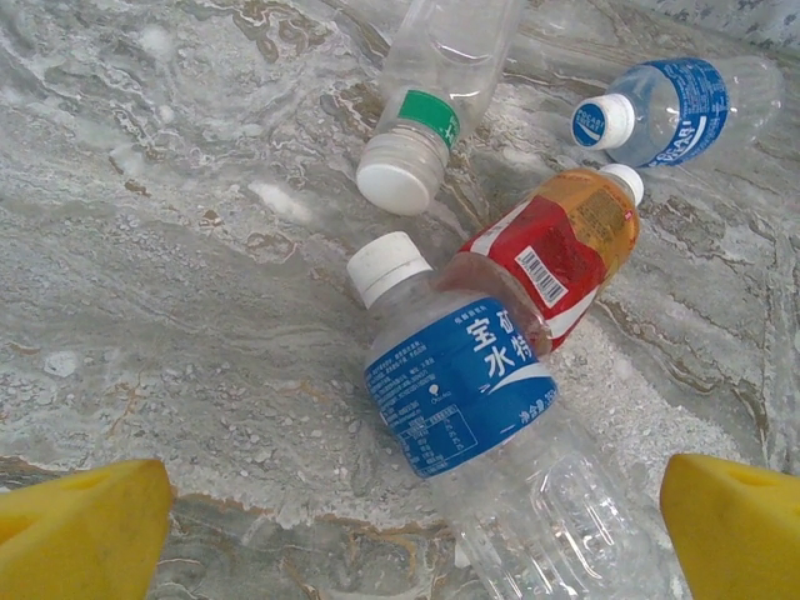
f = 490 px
**To nudge the red-orange labelled bottle at pixel (556, 250) with the gripper, which way should the gripper head, right or left, from the camera's view?**
Right.

**Reading the picture downward from its upper edge, which comes last, the blue-capped bottle at pixel (663, 111) or the red-orange labelled bottle at pixel (556, 250)?**
The red-orange labelled bottle.

